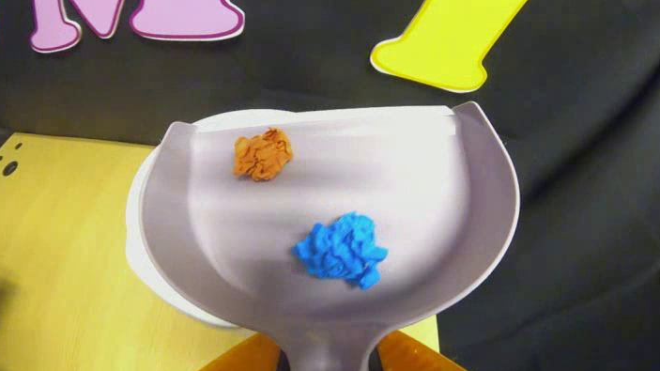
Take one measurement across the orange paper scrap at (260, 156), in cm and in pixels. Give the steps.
Physical size ≈ 3.9 cm
Opposite edges: (235, 164), (290, 148)
Size in pixels = √((290 - 235)² + (164 - 148)²) = 57 px
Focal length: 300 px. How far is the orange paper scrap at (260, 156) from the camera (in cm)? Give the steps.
Depth = focal length · physical size / size in pixels = 300 · 3.9 / 57 = 20.5 cm
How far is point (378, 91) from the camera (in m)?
0.361
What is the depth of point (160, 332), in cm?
32.3
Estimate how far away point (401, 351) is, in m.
0.106
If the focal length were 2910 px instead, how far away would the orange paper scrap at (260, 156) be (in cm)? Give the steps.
Depth = focal length · physical size / size in pixels = 2910 · 3.9 / 57 = 199.1 cm
